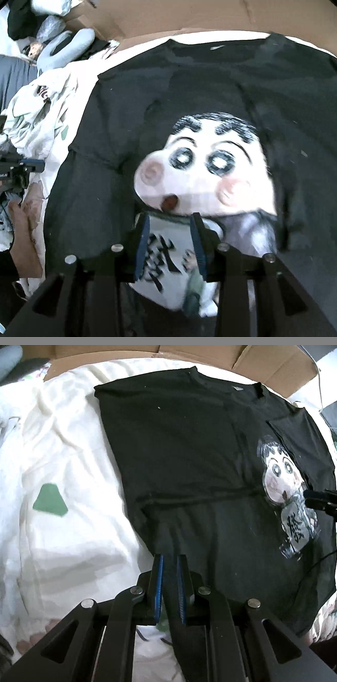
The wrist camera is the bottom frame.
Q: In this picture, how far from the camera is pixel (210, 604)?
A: 7cm
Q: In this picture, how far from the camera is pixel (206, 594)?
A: 7cm
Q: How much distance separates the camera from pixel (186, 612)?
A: 7cm
